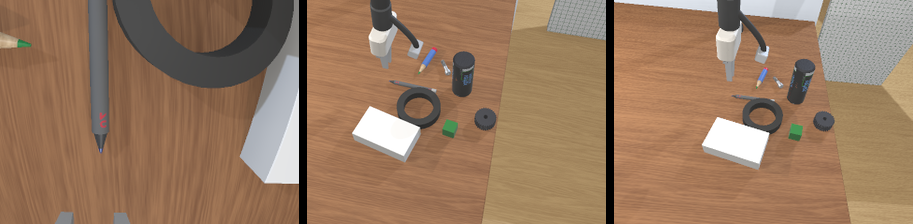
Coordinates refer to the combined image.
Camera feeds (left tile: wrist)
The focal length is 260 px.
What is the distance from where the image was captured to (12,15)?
0.438 feet

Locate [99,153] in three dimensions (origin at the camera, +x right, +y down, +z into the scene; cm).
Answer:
(-3.3, 2.8, 17.2)

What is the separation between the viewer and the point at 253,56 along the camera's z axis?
0.144m

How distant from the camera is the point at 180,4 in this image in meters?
0.151

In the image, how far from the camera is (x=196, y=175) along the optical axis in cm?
19.2

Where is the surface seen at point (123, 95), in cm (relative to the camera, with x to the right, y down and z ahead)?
(-1.6, -1.0, 16.2)

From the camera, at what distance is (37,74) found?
14.8 cm

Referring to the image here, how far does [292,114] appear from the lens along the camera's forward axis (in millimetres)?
145

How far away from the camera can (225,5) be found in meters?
0.156

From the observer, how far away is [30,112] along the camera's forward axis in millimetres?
154

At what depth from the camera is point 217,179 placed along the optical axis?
197mm
